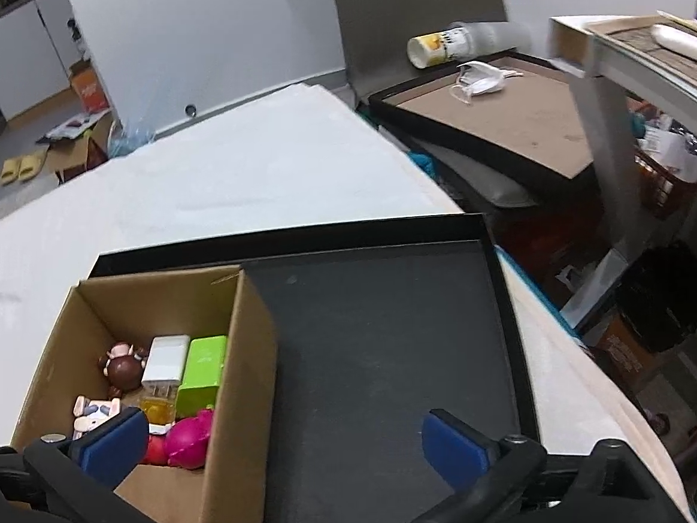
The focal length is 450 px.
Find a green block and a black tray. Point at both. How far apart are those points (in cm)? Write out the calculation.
Green block: pixel (206, 351), depth ≈ 32.3 cm
Black tray: pixel (393, 316), depth ≈ 37.5 cm
Difference in the image plane ≈ 15.2 cm
Depth difference = 37.5 − 32.3 = 5.2 cm
Total distance = √(difference in the image plane² + depth difference²) = √(15.2² + 5.2²) = 16.1 cm
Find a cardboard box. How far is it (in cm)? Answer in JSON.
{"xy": [73, 157], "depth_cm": 142.1}
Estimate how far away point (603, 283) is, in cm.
56.0
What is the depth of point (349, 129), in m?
0.58
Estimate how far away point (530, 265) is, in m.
0.63
